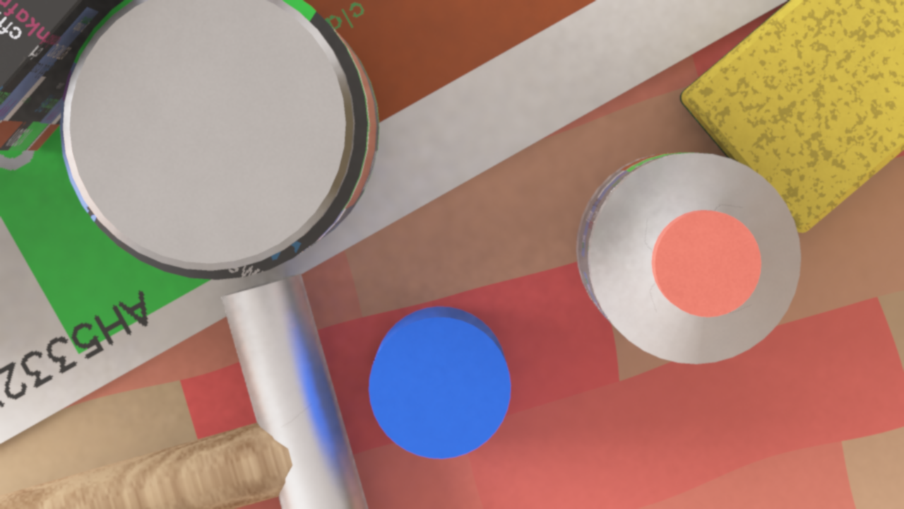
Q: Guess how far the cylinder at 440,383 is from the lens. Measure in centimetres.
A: approx. 83.3 centimeters
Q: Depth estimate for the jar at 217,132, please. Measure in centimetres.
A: approx. 73.8 centimeters
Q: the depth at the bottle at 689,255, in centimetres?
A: approx. 76.4 centimeters
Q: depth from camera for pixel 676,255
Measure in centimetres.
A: approx. 76.4 centimeters
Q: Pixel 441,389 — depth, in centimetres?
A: approx. 83.3 centimeters
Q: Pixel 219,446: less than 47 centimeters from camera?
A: nope
